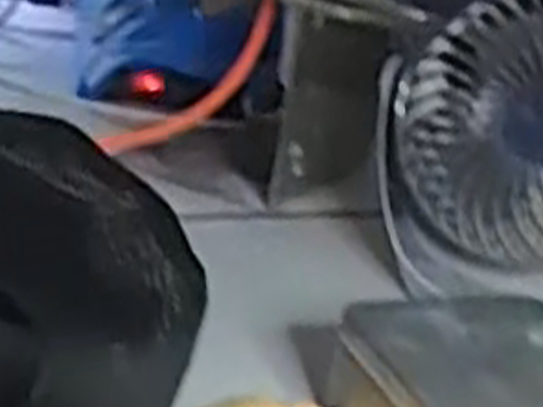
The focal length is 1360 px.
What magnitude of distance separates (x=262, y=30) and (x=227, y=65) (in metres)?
0.05

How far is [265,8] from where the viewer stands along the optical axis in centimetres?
73.6

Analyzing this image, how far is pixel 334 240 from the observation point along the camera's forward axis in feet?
2.32

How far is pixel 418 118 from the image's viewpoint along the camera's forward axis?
0.63 meters

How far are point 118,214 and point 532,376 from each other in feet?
0.56

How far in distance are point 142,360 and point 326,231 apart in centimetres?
26.0

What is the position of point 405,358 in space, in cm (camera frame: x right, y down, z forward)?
(4.9, 5.7, 50.7)

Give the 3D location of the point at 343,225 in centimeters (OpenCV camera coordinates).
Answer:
(3.7, 1.2, 72.0)

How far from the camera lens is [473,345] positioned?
509 millimetres

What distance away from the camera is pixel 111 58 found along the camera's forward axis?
2.672 ft

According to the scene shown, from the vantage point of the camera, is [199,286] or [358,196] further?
[358,196]

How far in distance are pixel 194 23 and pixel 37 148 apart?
25.7cm

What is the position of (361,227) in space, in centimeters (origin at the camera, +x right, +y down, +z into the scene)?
(4.7, 1.3, 71.7)

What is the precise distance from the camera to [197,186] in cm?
74.1

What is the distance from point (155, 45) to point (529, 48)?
0.877 feet

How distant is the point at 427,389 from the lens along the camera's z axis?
48.3 centimetres

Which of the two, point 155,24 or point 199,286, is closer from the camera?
point 199,286

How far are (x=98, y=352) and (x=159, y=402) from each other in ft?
0.11

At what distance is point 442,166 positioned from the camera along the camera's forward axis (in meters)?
0.64

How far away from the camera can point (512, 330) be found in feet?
1.71
